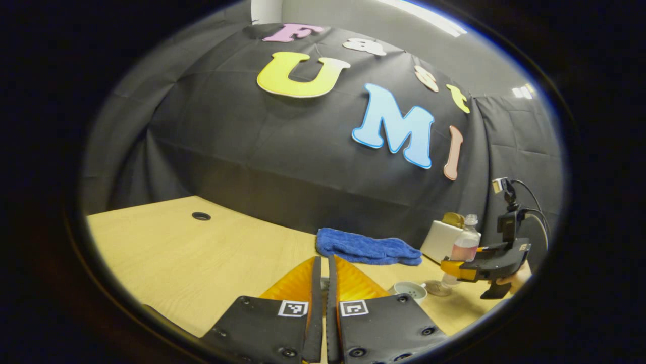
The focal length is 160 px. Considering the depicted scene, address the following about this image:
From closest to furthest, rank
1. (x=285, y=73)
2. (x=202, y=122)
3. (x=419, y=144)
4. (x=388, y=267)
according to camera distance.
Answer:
(x=388, y=267) < (x=202, y=122) < (x=285, y=73) < (x=419, y=144)

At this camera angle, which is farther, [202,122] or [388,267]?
[202,122]

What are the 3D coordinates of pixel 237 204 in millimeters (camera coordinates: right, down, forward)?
(-298, 71, 504)

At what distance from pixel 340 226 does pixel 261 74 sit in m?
0.721

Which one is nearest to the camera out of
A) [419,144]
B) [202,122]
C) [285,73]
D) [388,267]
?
[388,267]

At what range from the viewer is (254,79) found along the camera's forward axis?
1.458 ft

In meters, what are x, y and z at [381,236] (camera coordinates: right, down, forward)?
(0.231, 0.223, 0.581)

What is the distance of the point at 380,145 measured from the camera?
550 millimetres

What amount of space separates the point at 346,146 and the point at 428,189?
1.386ft

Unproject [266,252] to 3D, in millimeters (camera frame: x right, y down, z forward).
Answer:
(-126, 166, 315)

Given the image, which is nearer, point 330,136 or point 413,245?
point 330,136

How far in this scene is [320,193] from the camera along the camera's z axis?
53.2 centimetres

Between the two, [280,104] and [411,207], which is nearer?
[280,104]

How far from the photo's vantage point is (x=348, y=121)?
535 millimetres

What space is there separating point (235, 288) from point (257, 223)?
1.088 feet

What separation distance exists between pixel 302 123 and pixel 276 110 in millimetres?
107

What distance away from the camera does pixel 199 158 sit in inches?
17.49

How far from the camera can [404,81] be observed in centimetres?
58.0

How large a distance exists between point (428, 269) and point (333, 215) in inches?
15.79

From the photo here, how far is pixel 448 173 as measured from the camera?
0.629 m

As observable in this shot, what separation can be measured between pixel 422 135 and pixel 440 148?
13.7 cm

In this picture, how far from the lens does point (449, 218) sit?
0.475 metres

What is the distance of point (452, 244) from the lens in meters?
0.393
